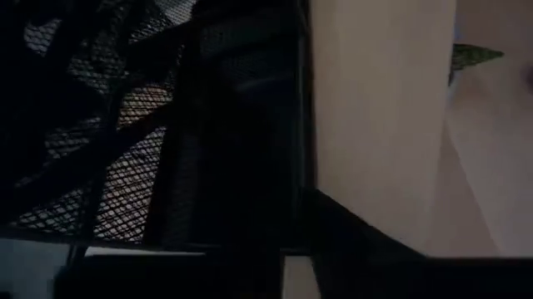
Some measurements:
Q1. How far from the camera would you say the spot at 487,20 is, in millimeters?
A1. About 267 millimeters from the camera.

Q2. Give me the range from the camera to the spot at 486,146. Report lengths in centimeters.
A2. About 23.0 centimeters from the camera.

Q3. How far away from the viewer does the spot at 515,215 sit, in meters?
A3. Its depth is about 0.206 meters.

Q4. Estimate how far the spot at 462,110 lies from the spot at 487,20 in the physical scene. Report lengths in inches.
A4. It comes to 4.1 inches.

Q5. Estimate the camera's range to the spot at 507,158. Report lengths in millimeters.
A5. That's 221 millimeters.

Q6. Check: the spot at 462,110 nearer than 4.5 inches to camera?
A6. no

